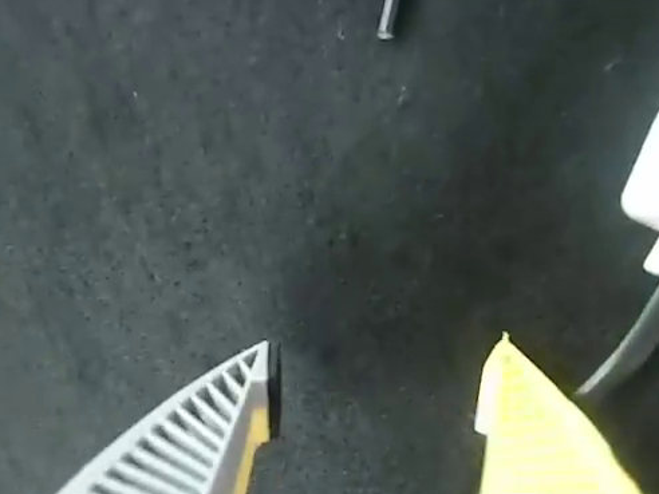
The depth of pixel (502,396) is 10.5 centimeters.
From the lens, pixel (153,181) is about 13.2 centimeters away.
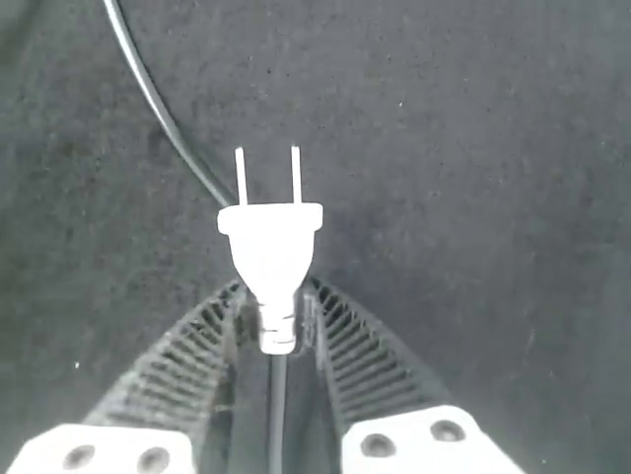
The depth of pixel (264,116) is 16.3 centimeters.
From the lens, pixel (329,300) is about 11.7 centimeters away.
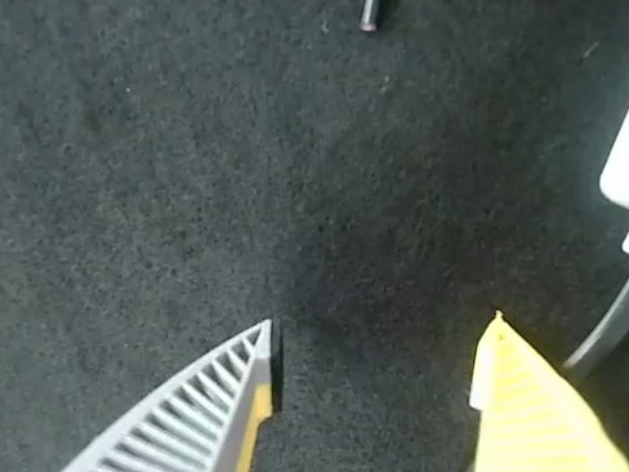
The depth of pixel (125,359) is 14.1 centimeters.
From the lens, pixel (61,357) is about 14.4 centimeters away.
